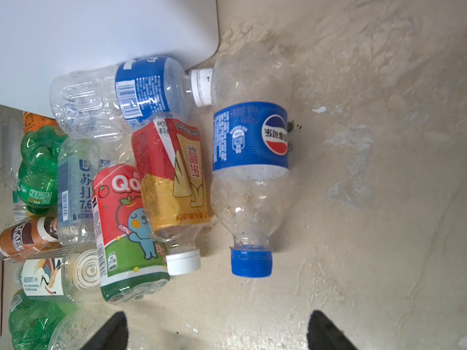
Query: Left or right: which way does the green bottle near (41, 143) travel to reach the blue label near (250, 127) in this shot?
Result: right
Query: Does the blue label measure under 0.03 m across?
Result: no
Query: Is the green bottle a place that the blue label reaches by moving closer to the camera or farther from the camera?
Result: farther
